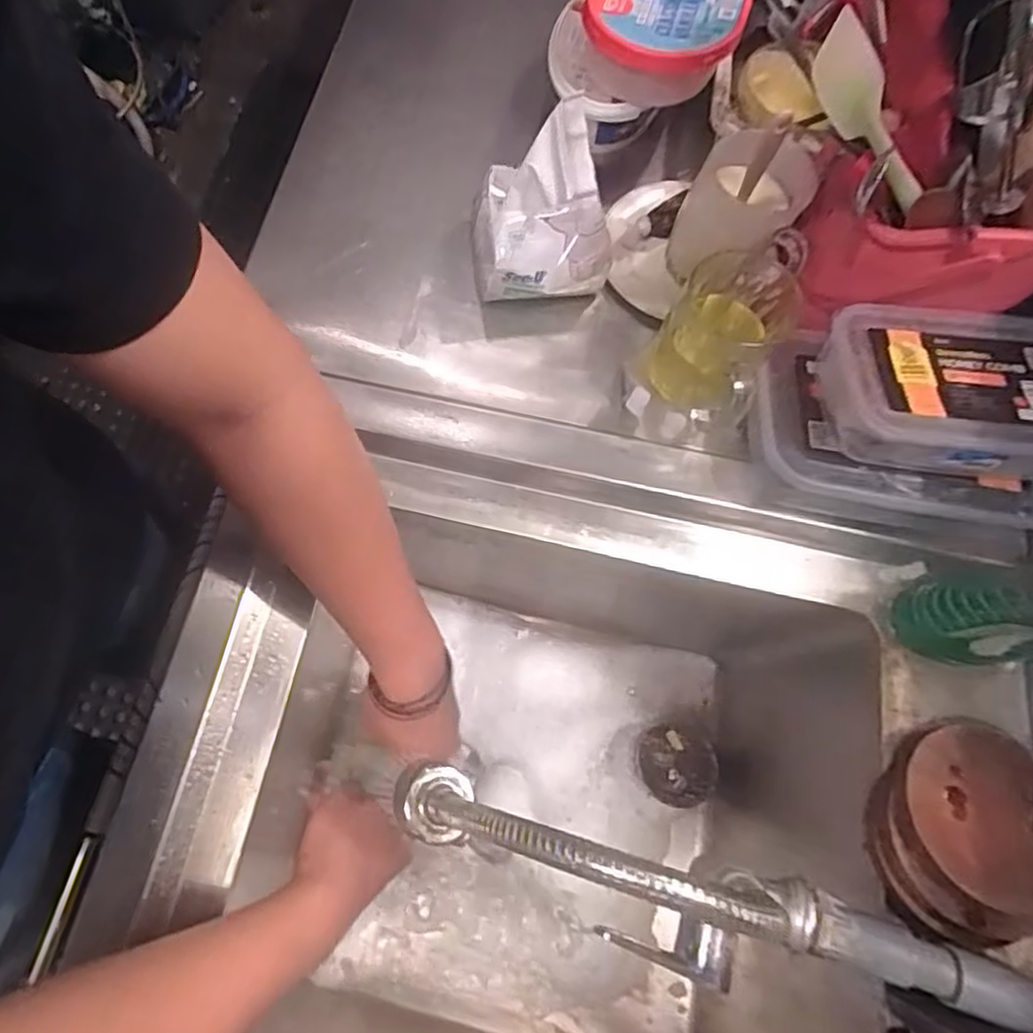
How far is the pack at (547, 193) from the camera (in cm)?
54.7
